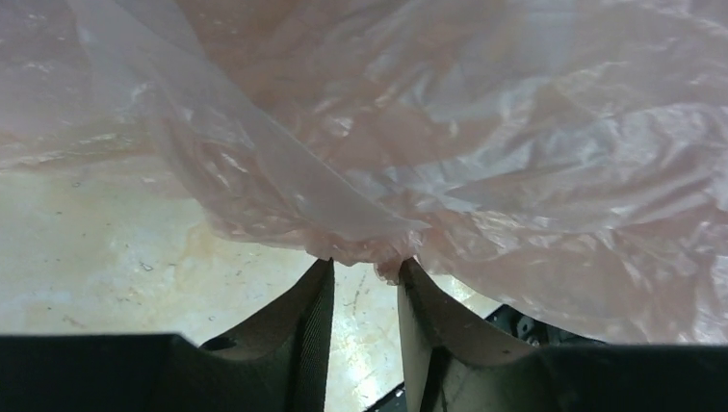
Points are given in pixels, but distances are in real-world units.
| range pixel x=61, y=71 to pixel x=17, y=127 | 2.8 cm. |
| camera range gap pixel x=305, y=116 over pixel x=297, y=180 | 3.4 cm. |
| depth at pixel x=17, y=127 | 16.7 cm. |
| Euclidean distance pixel x=62, y=323 to pixel x=480, y=90 | 22.1 cm. |
| pixel x=365, y=175 depth (from camera) | 16.7 cm. |
| depth of pixel x=480, y=90 | 19.1 cm. |
